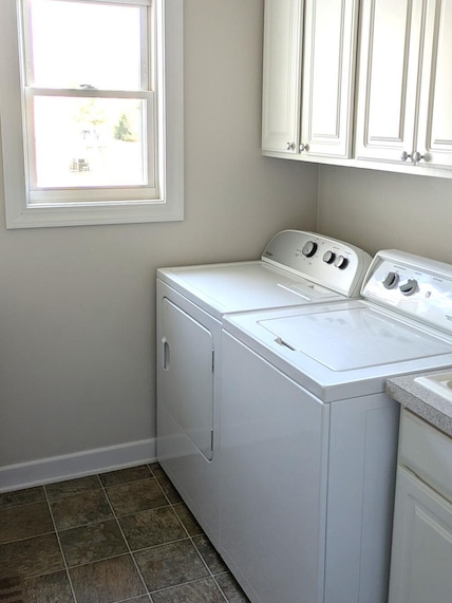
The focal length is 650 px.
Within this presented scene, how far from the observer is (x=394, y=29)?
2.04 meters

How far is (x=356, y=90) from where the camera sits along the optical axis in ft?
7.51

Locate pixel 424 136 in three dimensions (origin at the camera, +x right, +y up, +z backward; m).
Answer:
(0.62, 0.51, -1.97)

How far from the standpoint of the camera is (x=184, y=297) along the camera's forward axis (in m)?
2.64

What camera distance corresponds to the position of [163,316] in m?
2.91

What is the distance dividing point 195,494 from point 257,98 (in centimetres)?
175

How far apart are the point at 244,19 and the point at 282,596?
2.29 meters

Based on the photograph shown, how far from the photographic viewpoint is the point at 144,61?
9.19ft

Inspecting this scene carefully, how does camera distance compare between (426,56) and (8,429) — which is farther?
(8,429)

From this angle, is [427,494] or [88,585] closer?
[427,494]

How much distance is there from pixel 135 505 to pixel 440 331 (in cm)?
151

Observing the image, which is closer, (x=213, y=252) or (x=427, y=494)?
(x=427, y=494)

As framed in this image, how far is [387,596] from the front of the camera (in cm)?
190

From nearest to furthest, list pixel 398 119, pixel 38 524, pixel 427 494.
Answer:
pixel 427 494 → pixel 398 119 → pixel 38 524

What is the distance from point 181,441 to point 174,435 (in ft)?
0.28

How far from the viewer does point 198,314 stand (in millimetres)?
2505

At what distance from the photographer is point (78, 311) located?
2878mm

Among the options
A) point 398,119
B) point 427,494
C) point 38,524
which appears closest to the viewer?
point 427,494

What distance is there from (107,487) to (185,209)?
4.22 ft

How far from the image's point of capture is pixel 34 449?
9.68ft

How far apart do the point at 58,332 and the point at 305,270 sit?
43.6 inches

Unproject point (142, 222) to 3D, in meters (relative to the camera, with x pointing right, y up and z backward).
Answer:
(-0.38, 0.36, -2.89)

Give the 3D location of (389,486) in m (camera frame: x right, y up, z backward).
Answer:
(0.44, -0.50, -1.81)
